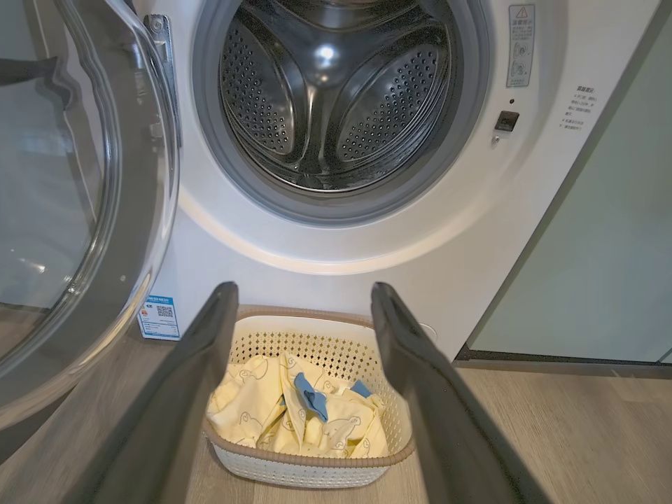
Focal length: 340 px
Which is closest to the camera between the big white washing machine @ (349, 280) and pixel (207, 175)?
Pixel (207, 175).
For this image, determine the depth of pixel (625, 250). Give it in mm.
524 mm.
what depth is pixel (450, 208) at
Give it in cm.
48.2 cm.
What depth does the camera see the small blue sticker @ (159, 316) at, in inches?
22.9 in.
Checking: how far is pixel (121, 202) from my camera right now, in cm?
29.7 cm.
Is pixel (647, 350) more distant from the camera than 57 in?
No.
